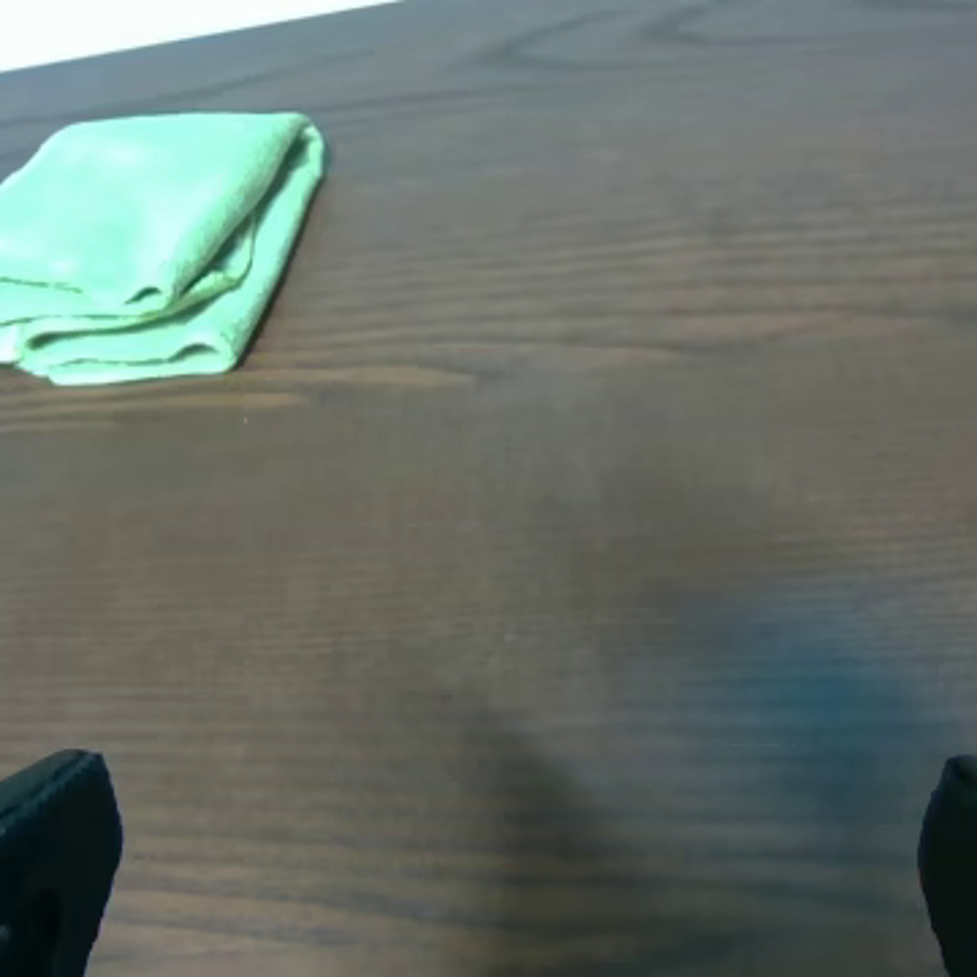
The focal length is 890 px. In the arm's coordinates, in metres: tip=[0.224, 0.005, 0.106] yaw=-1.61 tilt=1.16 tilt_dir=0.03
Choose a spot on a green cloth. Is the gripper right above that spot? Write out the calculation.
Green cloth: at (120, 248)
Going straight down, the gripper lands: below the image
Offset right in the image: about -0.175 m
Offset up in the image: about 0.267 m
Image right, in the arm's axes = (cos(yaw), sin(yaw)) = (cos(-1.61), sin(-1.61)) = (-0.039, -0.999)
Image up, in the arm's axes = (-sin(yaw), cos(yaw)) = (0.999, -0.039)
Move = offset right * image right + offset up * image up = -0.175 * (-0.039, -0.999) + 0.267 * (0.999, -0.039) = (0.274, 0.164) m
Target = tip + move = (0.224, 0.005) + (0.274, 0.164) = (0.498, 0.169) m
Length of the move = sqrt(0.274^2 + 0.164^2) = 0.319 m
Lined up (within 0.02 m)? 0.319 >= 0.02, so no
